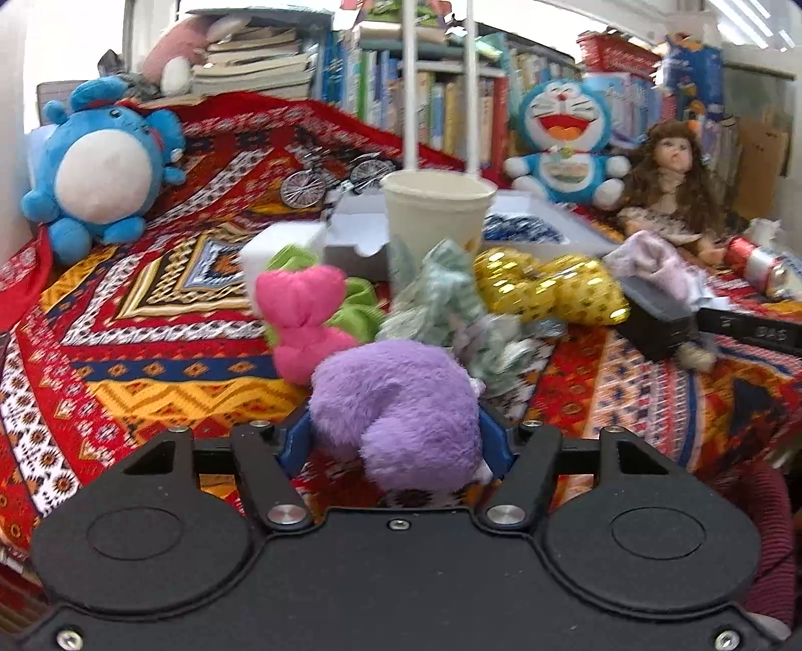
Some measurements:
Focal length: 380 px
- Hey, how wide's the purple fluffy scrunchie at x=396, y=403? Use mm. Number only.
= 57
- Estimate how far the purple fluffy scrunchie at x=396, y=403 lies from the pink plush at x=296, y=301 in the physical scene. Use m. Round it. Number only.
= 0.08
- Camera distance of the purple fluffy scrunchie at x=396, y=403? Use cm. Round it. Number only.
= 12
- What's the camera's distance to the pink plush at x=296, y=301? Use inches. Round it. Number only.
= 7
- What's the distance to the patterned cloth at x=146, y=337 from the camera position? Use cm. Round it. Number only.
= 23
